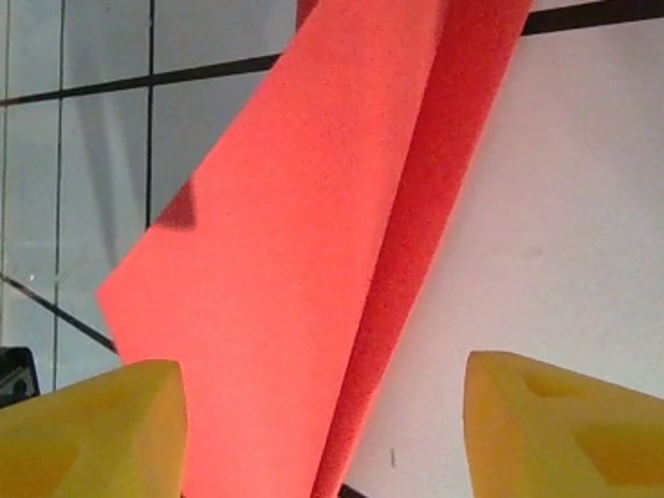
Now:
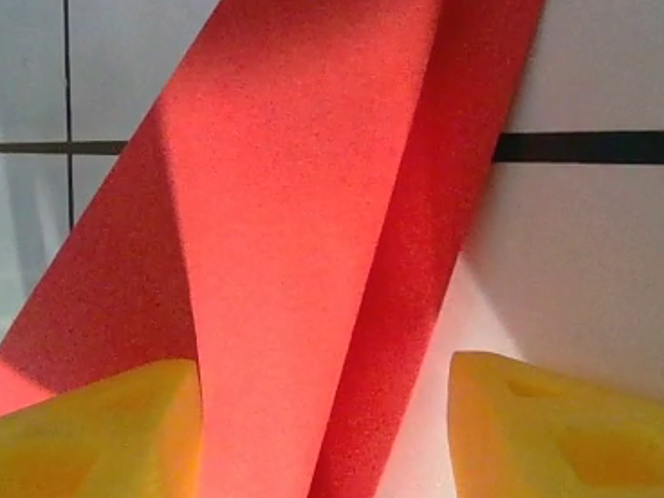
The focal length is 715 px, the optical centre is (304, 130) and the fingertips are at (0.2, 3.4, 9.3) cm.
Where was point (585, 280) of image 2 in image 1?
[602, 117]
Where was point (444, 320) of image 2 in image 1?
[479, 169]
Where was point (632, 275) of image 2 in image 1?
[644, 106]
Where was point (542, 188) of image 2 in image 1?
[565, 49]
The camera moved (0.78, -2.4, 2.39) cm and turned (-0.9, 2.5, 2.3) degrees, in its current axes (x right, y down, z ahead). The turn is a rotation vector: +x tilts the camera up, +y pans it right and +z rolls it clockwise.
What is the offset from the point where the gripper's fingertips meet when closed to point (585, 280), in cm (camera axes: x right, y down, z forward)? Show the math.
Same point in image 1: (602, 117)
Lens distortion: small
With the camera's turn undone = (602, 117) rotated by (0.9, -2.5, -2.3) degrees = (565, 95)
Disparity in y = 95 - 280 = -185 px
Pixels from centre = 95 - 130 = -35 px
Depth = (focal length * move down - pixels from centre * move ahead) / disparity = (715 * (-2.4) - (-35) * 2.39) / (-185) = (-1716 - (-83.65)) / (-185) = -1632.35 / (-185) = 8.8 cm
Right of the camera = (x - centre x) * depth / focal length = (585 - 304) * 8.8 / 715 = 3.5 cm
Down from the camera = (y - centre y) * depth / focal length = (280 - 130) * 8.8 / 715 = 1.8 cm
Offset = (right, down, depth) - fingertips = (3.5, 1.8, 8.8) - (0.2, 3.4, 9.3) = (3.3, -1.6, -0.5) cm
Between the fingers? maybe
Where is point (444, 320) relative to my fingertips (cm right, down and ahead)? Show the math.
Same point in image 1: (479, 169)
Lens distortion: small
With the camera's turn undone = (479, 169) rotated by (0.9, -2.5, -2.3) degrees = (447, 151)
Disparity in y = 151 - 320 = -169 px
Pixels from centre = 151 - 130 = 21 px
Depth = (focal length * move down - pixels from centre * move ahead) / disparity = (715 * (-2.4) - 21 * 2.39) / (-169) = (-1716 - 50.19) / (-169) = -1766.19 / (-169) = 10.5 cm
Right of the camera = (x - centre x) * depth / focal length = (444 - 304) * 10.5 / 715 = 2.1 cm
Down from the camera = (y - centre y) * depth / focal length = (320 - 130) * 10.5 / 715 = 2.8 cm
Offset = (right, down, depth) - fingertips = (2.1, 2.8, 10.5) - (0.2, 3.4, 9.3) = (1.9, -0.6, 1.2) cm
Between the fingers? maybe
